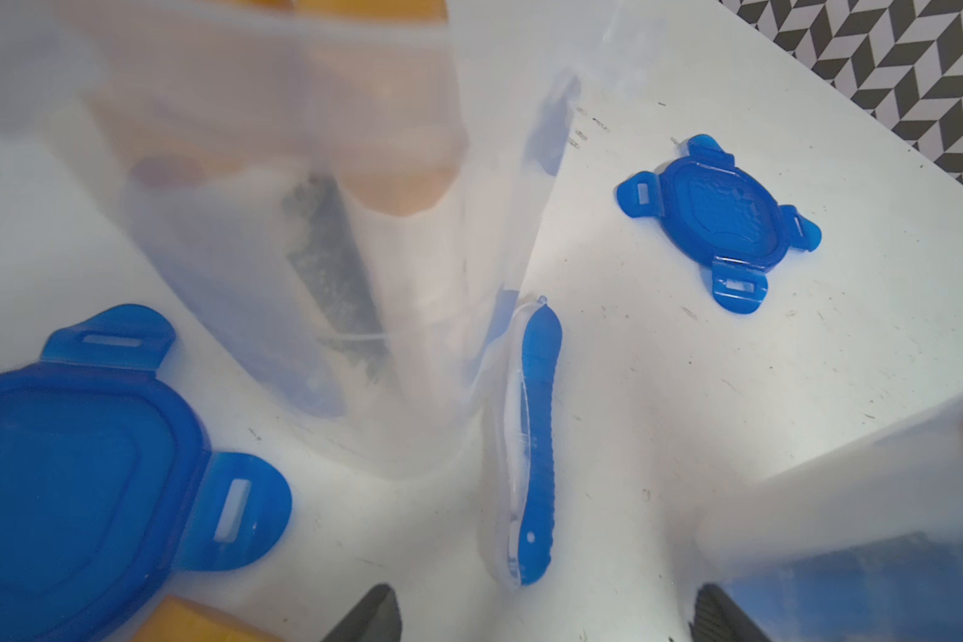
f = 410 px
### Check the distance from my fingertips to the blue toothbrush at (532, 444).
69 mm.

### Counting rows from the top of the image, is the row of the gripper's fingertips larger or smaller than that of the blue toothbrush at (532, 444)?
Larger.

